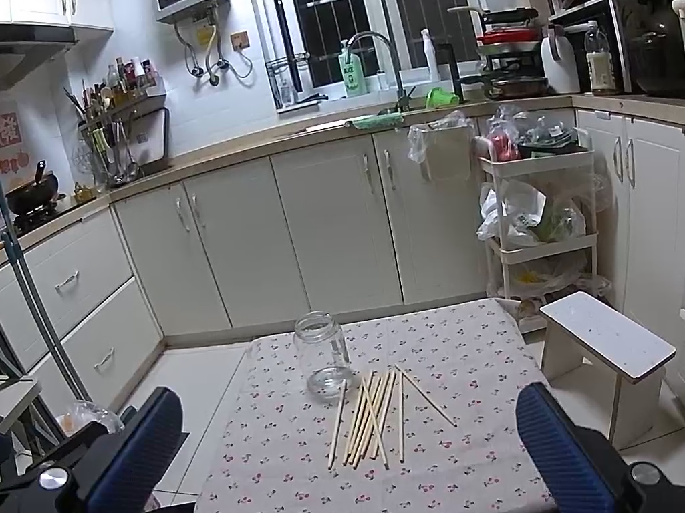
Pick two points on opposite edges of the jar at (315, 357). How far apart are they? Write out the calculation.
Physical size ≈ 8.3 cm
Endpoints: (298, 362), (346, 350)
Size in pixels = √((346 − 298)² + (362 − 350)²) = 49 px
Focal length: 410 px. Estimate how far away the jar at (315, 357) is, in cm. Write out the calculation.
Distance from the camera = focal length × physical size ÷ size in pixels = 410 × 8.3 ÷ 49 = 69.4 cm
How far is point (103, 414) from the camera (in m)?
0.819
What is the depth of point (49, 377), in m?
1.070
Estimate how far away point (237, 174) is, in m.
1.461
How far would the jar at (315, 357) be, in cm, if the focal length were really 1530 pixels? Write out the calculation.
Distance from the camera = focal length × physical size ÷ size in pixels = 1530 × 8.3 ÷ 49 = 259.2 cm
